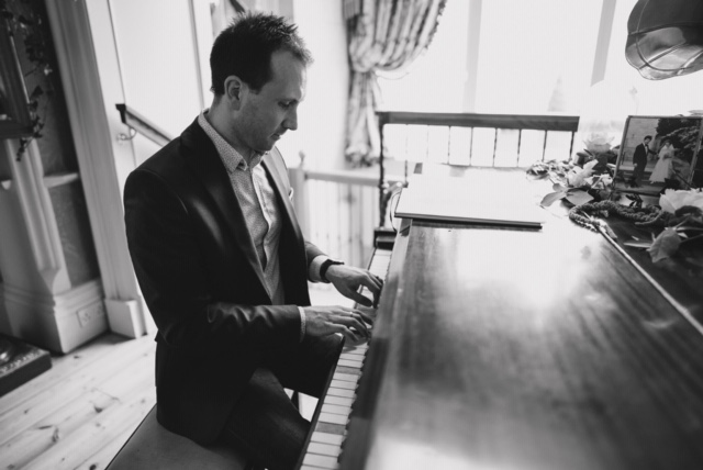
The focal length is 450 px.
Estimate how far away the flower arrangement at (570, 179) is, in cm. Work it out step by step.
Edge pixels: (529, 175), (613, 153)
Real span ≈ 24.0 cm
Span in pixels = sqrt((613 - 529)^2 + (175 - 153)^2) = 87 px
Depth = focal length * real span / span in pixels = 450 * 24.0 / 87 = 124.1 cm
